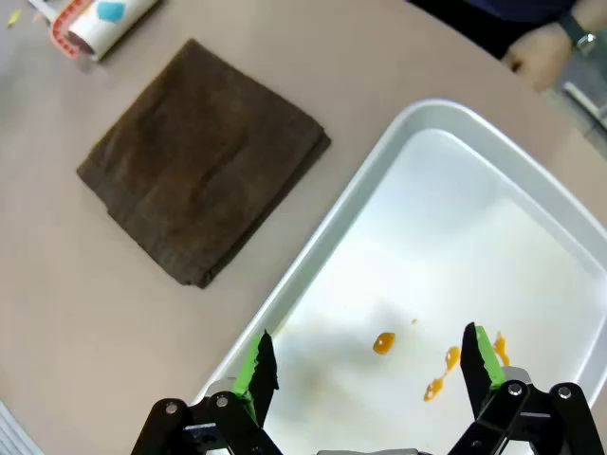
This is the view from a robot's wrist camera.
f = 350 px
**Less than 40cm from the camera: is that where the silver tray at (531, 219) is? Reply YES or NO.**
YES

**Taking depth into account, what's the distance between the point at (586, 348) and the silver tray at (531, 219)?**
13.8cm

**Could you tell me how far apart the point at (128, 80) and the point at (164, 377) really are?**
26.6cm

